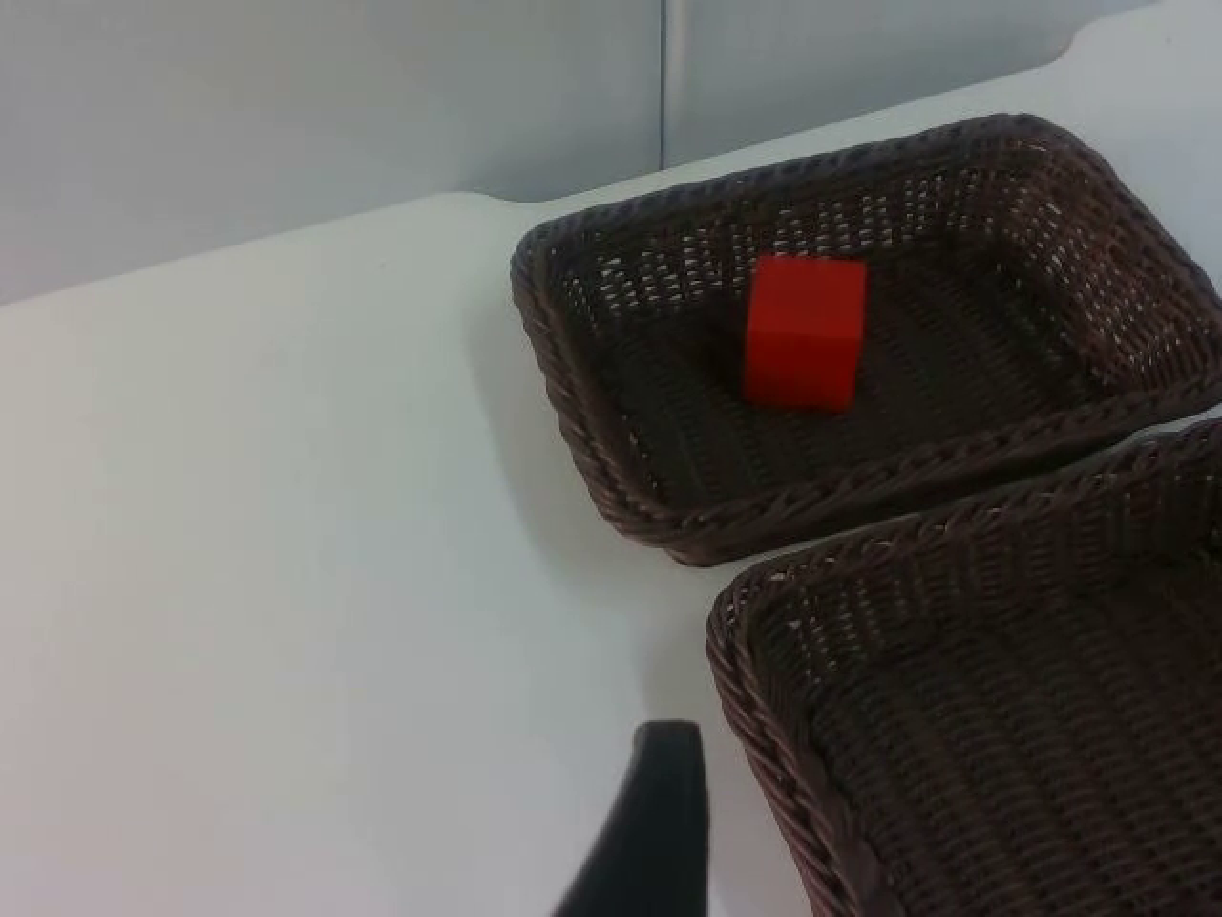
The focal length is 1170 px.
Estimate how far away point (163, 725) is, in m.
0.481
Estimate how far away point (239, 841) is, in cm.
45.2
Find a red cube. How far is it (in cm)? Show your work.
Position in the image: (808, 300)
Edges: (800, 406), (810, 259)
Size in the image = √((810 − 800)² + (406 − 259)²) = 147 px
Physical size ≈ 6.6 cm
Distance = focal length × physical size / size in the image = 1170 × 6.6 / 147 = 52.5 cm
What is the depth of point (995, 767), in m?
0.452
